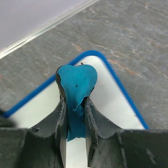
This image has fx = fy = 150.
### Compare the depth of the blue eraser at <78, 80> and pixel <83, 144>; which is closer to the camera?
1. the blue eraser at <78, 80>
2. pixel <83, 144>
1

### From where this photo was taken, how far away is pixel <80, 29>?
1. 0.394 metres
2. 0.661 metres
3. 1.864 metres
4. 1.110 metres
1

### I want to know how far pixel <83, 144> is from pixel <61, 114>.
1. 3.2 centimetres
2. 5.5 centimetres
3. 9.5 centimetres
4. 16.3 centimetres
3

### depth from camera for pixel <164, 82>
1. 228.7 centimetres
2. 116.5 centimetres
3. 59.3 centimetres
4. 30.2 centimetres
4

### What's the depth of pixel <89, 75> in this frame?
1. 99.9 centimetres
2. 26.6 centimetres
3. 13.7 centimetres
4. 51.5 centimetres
3

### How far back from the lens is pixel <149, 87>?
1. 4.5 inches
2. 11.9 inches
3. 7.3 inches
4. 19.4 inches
2

